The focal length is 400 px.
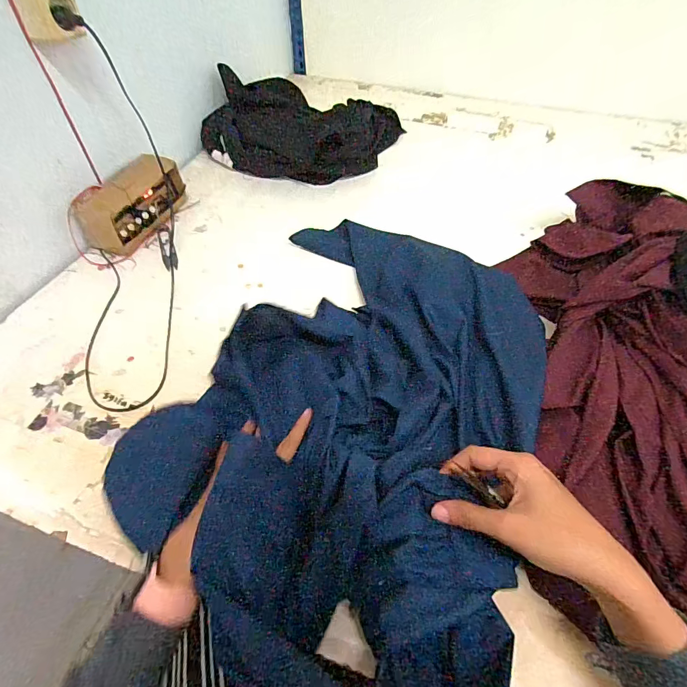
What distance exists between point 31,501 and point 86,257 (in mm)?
381

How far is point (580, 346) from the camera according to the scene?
47.2 centimetres

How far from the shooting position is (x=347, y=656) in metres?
0.342

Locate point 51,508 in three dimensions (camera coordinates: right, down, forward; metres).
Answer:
(-0.306, 0.173, 0.415)

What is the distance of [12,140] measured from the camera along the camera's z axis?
1.710ft

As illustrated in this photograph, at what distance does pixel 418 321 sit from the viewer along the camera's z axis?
541mm

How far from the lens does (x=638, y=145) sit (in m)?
0.870

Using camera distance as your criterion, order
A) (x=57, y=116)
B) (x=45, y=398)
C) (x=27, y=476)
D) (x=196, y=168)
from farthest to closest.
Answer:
1. (x=196, y=168)
2. (x=57, y=116)
3. (x=45, y=398)
4. (x=27, y=476)

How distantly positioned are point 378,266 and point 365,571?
1.385 feet

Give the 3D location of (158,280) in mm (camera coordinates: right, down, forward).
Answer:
(-288, -98, 618)

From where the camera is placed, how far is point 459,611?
0.323 metres

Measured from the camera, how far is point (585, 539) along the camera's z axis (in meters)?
0.276

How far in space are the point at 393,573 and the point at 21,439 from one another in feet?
1.431

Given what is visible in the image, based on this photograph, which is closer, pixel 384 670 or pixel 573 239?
pixel 384 670

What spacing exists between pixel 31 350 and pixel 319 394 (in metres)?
0.397

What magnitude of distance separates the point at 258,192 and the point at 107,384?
1.506 ft

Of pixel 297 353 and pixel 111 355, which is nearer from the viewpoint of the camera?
pixel 297 353

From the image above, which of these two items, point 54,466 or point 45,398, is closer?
point 54,466

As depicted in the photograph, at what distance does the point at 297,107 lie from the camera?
0.842 m

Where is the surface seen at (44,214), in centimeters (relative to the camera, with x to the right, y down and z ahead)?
(-43.8, -18.9, 58.1)

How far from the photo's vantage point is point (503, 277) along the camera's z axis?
1.875 ft

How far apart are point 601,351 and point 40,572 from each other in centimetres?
104.8

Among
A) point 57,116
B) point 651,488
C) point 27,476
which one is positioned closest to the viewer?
point 651,488
